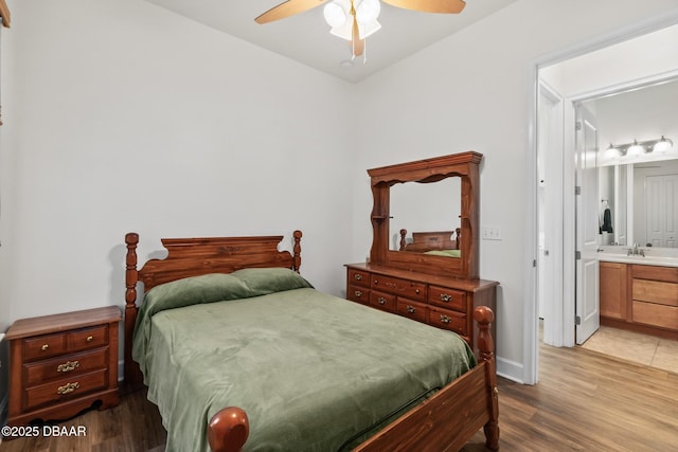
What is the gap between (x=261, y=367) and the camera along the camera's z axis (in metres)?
1.33

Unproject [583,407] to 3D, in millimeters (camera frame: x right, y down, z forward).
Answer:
(1672, 1240, 2133)

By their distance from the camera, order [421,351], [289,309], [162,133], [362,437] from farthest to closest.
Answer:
[162,133]
[289,309]
[421,351]
[362,437]

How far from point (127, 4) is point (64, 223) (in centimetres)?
179

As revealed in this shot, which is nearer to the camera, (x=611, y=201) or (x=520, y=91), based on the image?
(x=520, y=91)

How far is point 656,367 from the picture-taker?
2711 millimetres

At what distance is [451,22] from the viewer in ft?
9.10

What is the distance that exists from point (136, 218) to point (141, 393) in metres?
1.33

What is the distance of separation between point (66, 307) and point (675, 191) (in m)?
6.09

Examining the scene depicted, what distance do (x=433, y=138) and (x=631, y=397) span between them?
258 centimetres

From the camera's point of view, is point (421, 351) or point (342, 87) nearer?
point (421, 351)

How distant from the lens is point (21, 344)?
181 centimetres

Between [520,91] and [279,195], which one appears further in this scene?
[279,195]

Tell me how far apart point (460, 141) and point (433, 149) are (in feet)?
0.94

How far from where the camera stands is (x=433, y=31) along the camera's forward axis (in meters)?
2.91

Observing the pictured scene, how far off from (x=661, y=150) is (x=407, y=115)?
10.1 ft

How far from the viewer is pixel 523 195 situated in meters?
2.46

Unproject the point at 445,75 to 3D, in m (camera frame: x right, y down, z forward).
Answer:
(1.04, -1.47, 3.04)

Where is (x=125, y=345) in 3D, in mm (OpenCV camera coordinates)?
(-1631, 915, 2381)

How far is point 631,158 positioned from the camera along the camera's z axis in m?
3.88

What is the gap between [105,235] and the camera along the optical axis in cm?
239

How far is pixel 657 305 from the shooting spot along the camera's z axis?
11.1 feet

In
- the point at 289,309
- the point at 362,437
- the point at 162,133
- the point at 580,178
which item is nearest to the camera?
the point at 362,437
